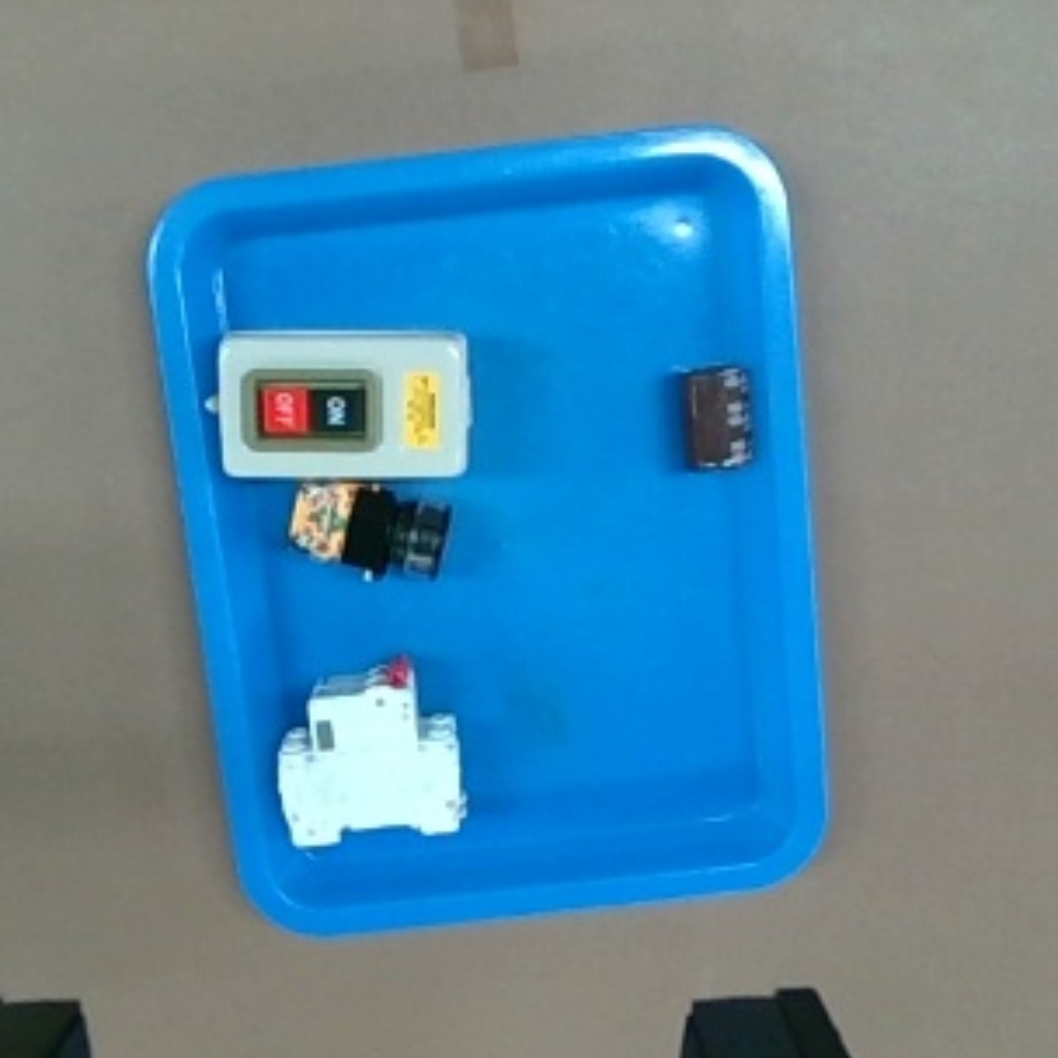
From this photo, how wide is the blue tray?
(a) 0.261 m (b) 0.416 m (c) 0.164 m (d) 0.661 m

(a)

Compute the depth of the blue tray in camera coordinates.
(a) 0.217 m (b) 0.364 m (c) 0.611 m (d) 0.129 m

(c)

